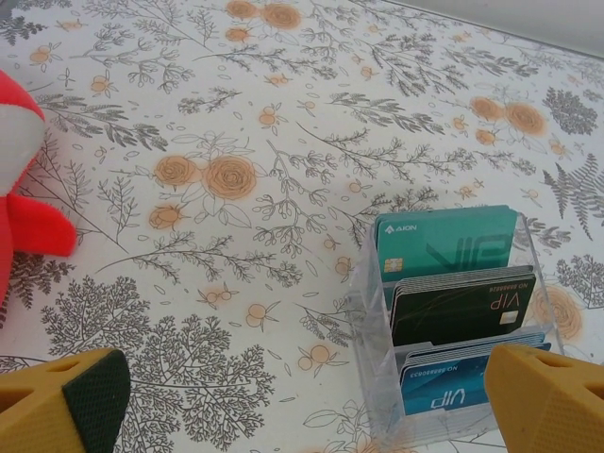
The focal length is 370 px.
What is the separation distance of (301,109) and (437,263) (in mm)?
181

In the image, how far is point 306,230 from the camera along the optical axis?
27.2 cm

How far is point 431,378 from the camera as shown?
19.5 centimetres

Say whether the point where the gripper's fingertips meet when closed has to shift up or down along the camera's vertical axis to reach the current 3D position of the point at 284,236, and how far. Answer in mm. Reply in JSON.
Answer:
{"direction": "up", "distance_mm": 28}

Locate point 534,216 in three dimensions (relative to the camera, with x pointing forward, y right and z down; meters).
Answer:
(0.310, 0.199, -0.009)

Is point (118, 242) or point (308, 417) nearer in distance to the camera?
point (308, 417)

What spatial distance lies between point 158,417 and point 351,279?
138 mm

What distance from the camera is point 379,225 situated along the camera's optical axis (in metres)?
0.203

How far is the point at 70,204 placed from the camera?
25.4cm

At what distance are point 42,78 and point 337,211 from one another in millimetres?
261

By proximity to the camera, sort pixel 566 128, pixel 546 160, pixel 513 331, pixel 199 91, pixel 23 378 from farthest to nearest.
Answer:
pixel 566 128 → pixel 546 160 → pixel 199 91 → pixel 513 331 → pixel 23 378

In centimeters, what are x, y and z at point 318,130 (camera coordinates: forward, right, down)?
(31.6, 1.7, -8.2)

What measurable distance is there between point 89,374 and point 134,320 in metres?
0.161

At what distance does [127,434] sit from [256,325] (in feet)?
0.298

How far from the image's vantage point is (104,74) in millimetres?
309

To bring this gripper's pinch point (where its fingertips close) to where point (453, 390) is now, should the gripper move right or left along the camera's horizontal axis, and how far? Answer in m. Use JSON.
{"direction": "right", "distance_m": 0.083}

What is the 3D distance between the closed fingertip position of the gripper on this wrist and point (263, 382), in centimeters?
14.4

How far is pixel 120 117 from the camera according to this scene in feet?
0.958

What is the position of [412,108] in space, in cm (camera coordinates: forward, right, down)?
(34.5, 10.7, -11.1)

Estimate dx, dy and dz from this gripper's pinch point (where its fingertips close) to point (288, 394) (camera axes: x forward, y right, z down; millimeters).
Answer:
(128, -8, 66)

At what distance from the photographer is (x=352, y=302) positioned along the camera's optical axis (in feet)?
0.783

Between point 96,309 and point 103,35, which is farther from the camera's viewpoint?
point 103,35

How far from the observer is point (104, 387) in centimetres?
8.4

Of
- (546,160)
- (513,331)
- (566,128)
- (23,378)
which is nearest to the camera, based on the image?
(23,378)

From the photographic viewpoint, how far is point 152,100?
30.4 cm

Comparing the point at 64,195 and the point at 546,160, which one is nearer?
the point at 64,195

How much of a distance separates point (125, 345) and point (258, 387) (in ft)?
0.273
